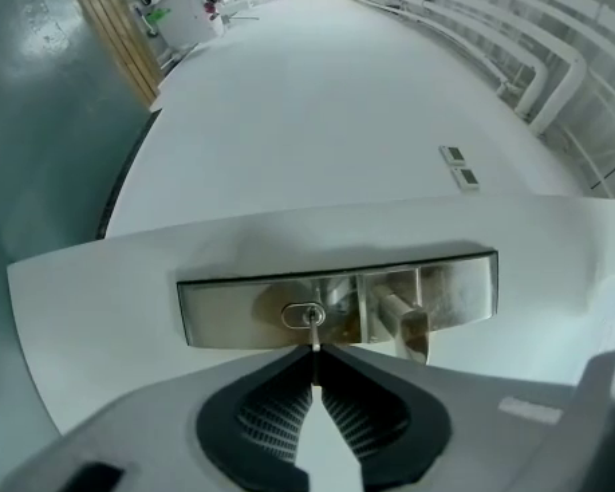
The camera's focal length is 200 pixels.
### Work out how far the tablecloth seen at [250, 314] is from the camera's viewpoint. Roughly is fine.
I don't see any tablecloth in this image.

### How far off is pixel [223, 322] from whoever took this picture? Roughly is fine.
15cm

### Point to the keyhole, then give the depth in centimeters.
[306, 313], 15cm

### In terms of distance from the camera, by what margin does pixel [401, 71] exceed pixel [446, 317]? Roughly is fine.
61cm

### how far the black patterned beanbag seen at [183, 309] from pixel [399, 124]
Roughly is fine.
The camera can't see the black patterned beanbag from here.

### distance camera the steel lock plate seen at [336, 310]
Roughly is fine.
15cm

